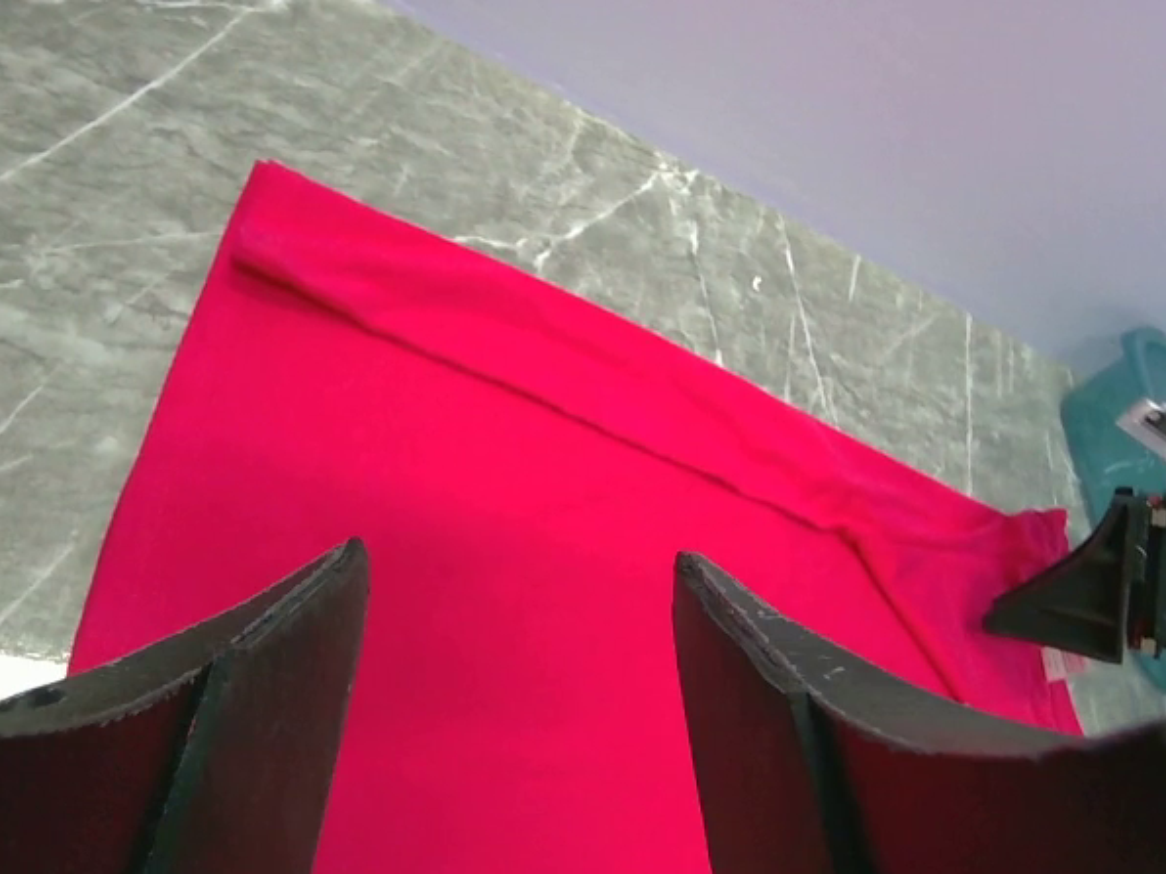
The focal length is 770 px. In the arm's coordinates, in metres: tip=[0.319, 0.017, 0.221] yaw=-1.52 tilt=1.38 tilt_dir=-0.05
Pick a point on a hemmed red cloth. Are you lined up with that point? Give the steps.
Hemmed red cloth: at (376, 382)
Spot straight below the gripper: (296, 717)
Gap right in the image ≈ 0.012 m
Gap up in the image ≈ 0.164 m
Image right, in the arm's axes = (cos(yaw), sin(yaw)) = (cos(-1.52), sin(-1.52)) = (0.051, -0.999)
Image up, in the arm's axes = (-sin(yaw), cos(yaw)) = (0.999, 0.051)
Move = gap right × image right + gap up × image up = 0.012 × (0.051, -0.999) + 0.164 × (0.999, 0.051) = (0.164, -0.004) m
Target = tip + move = (0.319, 0.017) + (0.164, -0.004) = (0.483, 0.013) m
Distance to move = √(0.164² + (-0.004)²) = 0.164 m
Lined up (within 0.02 m)? 0.164 ≥ 0.02, so no
